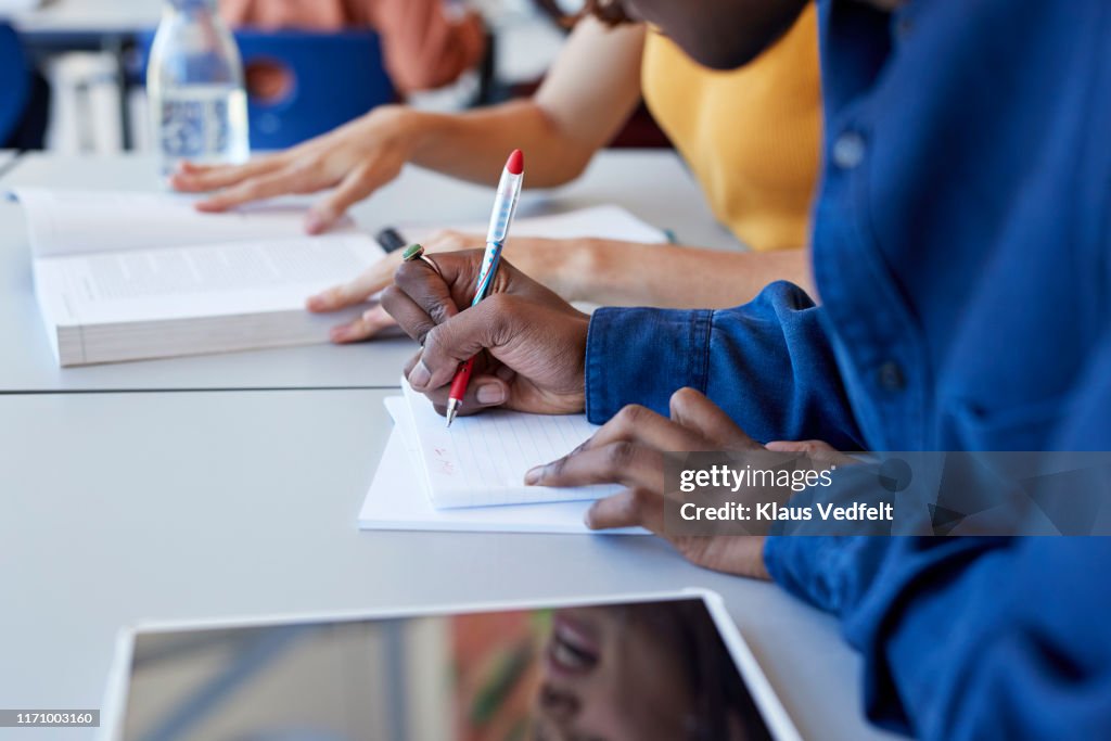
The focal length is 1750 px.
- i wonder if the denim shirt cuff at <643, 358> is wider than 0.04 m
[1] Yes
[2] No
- [1]
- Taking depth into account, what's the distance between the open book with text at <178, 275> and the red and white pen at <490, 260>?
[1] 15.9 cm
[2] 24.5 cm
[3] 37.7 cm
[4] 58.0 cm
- [2]
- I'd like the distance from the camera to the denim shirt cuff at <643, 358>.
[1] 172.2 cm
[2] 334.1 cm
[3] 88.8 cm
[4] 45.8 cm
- [3]
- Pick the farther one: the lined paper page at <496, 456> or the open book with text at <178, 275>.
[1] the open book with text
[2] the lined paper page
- [1]
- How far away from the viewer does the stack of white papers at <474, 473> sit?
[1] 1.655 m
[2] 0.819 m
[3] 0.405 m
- [2]
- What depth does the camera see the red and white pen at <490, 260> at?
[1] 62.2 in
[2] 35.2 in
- [2]
